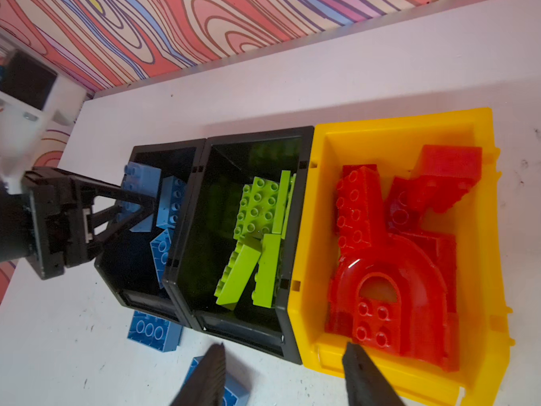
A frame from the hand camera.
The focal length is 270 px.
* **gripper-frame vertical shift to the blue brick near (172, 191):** Down: 5.4 centimetres
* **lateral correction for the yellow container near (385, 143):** Right
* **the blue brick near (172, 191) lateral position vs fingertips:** Left: 13.8 centimetres
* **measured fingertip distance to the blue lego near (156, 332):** 26.6 centimetres
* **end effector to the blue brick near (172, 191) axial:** 26.0 centimetres
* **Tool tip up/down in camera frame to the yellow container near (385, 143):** Up
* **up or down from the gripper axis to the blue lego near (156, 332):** Down
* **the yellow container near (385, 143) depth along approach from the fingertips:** 14.2 centimetres
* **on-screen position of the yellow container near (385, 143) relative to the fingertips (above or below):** Above
